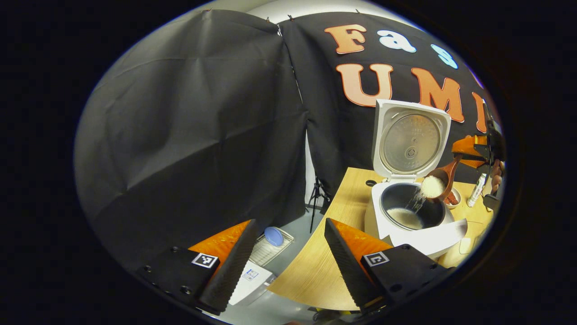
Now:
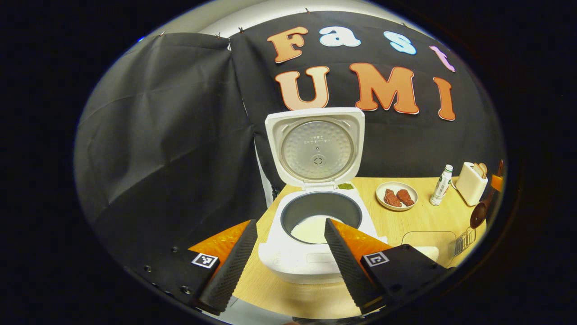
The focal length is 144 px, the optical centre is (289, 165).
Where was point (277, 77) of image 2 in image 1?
[339, 68]
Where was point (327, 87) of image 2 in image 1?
[390, 84]
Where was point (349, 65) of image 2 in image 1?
[410, 68]
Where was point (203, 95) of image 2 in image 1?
[263, 72]
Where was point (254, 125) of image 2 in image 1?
[308, 112]
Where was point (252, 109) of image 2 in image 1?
[307, 96]
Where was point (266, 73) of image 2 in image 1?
[324, 62]
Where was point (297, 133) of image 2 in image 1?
[403, 123]
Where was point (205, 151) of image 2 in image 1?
[263, 132]
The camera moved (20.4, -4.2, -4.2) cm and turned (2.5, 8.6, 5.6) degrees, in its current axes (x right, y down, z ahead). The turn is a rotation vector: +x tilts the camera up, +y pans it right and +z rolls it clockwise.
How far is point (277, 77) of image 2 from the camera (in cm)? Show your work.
Same point in image 1: (339, 68)
Lens distortion: too large to triangulate
Estimated depth ≈ 73.3 cm
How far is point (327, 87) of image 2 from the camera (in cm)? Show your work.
Same point in image 1: (390, 84)
Lens distortion: too large to triangulate
Estimated depth ≈ 63.4 cm
